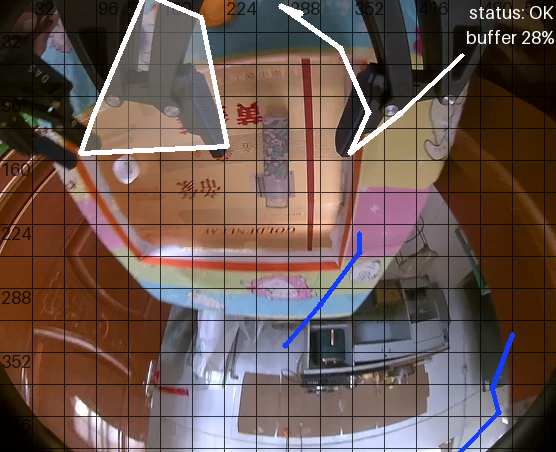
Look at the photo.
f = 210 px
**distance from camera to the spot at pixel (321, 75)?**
By my estimate, the spot at pixel (321, 75) is 13.4 cm from the camera.

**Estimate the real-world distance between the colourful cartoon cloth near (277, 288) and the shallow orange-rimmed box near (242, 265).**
The 3D distance between the colourful cartoon cloth near (277, 288) and the shallow orange-rimmed box near (242, 265) comes to 12.9 cm.

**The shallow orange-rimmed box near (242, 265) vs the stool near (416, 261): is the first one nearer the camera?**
Yes.

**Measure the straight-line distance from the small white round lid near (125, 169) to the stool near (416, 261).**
The small white round lid near (125, 169) and the stool near (416, 261) are 123.2 cm apart.

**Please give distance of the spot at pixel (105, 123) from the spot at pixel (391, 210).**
Between the spot at pixel (105, 123) and the spot at pixel (391, 210), the distance is 33.2 cm.

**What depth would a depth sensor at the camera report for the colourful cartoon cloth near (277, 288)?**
From the lens, the colourful cartoon cloth near (277, 288) is about 36.5 cm away.

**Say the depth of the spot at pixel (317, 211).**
The z-distance from the camera to the spot at pixel (317, 211) is 22.1 cm.

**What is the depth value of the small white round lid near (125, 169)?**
The image puts the small white round lid near (125, 169) at a depth of 18.1 cm.

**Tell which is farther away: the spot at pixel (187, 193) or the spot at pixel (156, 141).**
Depth comparison of the spot at pixel (187, 193) and the spot at pixel (156, 141): the farther is the spot at pixel (187, 193).

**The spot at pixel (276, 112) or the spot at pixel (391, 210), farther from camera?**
Between the spot at pixel (276, 112) and the spot at pixel (391, 210), the object deeper in the scene is the spot at pixel (391, 210).

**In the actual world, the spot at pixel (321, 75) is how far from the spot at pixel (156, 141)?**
Straight-line distance, the spot at pixel (321, 75) to the spot at pixel (156, 141): 15.9 cm.

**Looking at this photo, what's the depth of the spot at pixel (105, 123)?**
The spot at pixel (105, 123) has a depth from the camera of 15.8 cm.

